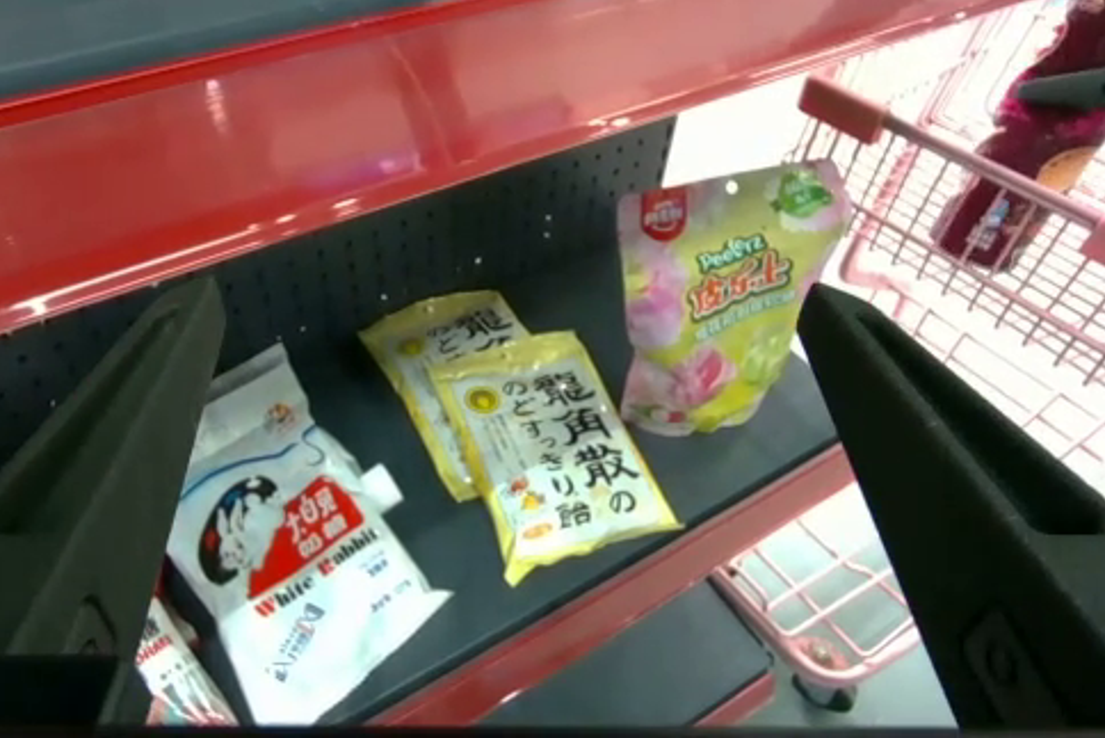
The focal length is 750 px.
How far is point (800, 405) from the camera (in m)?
0.611
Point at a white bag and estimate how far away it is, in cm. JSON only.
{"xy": [291, 558], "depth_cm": 47.5}
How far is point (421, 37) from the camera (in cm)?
16.3
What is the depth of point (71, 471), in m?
0.086
